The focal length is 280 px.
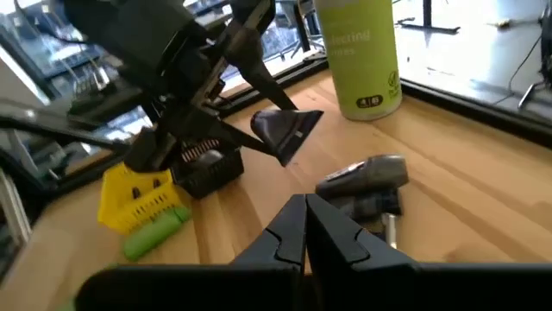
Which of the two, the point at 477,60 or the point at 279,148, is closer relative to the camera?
the point at 279,148

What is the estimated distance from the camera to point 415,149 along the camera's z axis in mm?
372

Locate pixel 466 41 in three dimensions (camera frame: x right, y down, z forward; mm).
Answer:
(1598, -988, 2388)

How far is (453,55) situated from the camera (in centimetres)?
226.7

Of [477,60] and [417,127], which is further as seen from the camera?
[477,60]

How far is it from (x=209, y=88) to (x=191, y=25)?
5.4 cm

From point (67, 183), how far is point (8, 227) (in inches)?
4.95

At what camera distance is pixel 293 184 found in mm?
396

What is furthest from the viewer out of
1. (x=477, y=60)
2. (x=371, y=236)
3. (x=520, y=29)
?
(x=520, y=29)

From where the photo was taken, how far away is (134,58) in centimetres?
16.7

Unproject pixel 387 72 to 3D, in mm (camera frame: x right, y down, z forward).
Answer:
(159, -123, 415)

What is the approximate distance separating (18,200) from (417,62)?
2647 mm

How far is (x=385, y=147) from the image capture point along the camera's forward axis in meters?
0.396

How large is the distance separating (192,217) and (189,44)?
0.275 meters

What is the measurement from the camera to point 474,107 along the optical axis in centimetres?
37.3

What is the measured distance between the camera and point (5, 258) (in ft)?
1.588

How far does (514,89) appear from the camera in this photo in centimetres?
168.5

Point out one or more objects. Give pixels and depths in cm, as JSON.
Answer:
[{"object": "tube", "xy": [285, 130], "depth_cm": 20.2}]
